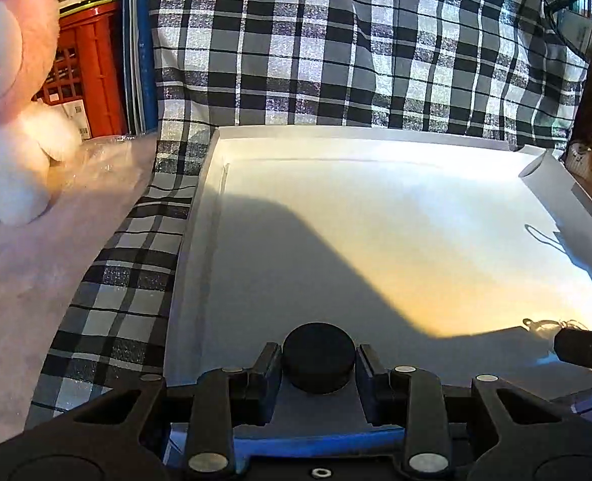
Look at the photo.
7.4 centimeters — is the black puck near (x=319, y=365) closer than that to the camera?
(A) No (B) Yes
(A)
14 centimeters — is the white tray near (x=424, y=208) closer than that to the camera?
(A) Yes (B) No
(B)
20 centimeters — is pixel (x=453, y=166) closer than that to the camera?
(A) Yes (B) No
(B)
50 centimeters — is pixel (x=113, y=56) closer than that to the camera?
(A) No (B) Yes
(B)
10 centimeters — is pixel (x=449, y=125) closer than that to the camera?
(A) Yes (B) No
(B)
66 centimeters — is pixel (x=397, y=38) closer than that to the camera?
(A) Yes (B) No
(A)
